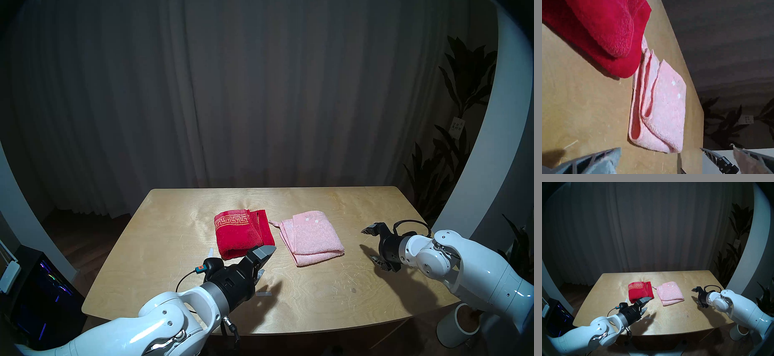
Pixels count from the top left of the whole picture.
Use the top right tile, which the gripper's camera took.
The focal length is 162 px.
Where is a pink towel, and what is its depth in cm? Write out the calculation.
Pixel: (664, 112)
Edges: (654, 150), (664, 60)
Size in the image = √((664 - 654)² + (150 - 60)²) = 91 px
Actual size ≈ 20.1 cm
Distance from the camera = focal length · actual size / size in the image = 162 · 20.1 / 91 = 35.8 cm
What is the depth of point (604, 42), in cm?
16.5
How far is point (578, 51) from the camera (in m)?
0.18
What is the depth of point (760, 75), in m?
1.29
